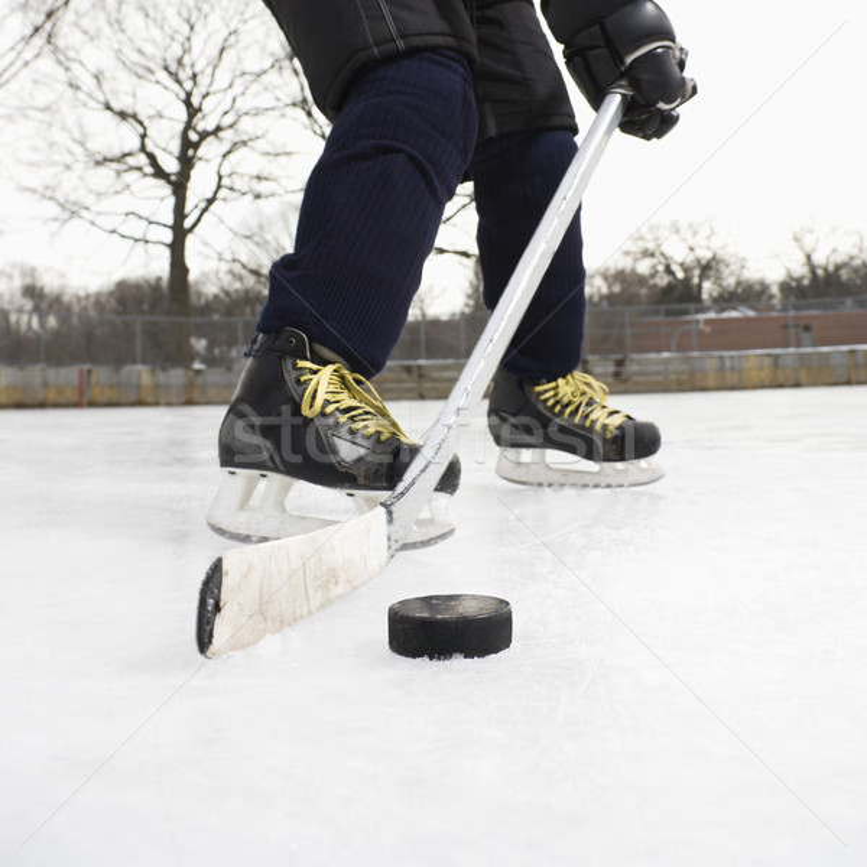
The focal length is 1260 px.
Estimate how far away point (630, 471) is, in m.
1.657
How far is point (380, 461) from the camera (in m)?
1.223
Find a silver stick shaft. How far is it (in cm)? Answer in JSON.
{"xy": [500, 327], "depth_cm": 117.4}
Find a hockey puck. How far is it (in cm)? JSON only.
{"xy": [450, 626], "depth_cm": 87.6}
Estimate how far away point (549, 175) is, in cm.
162.8
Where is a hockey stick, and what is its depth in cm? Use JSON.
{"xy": [379, 535], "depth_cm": 102.5}
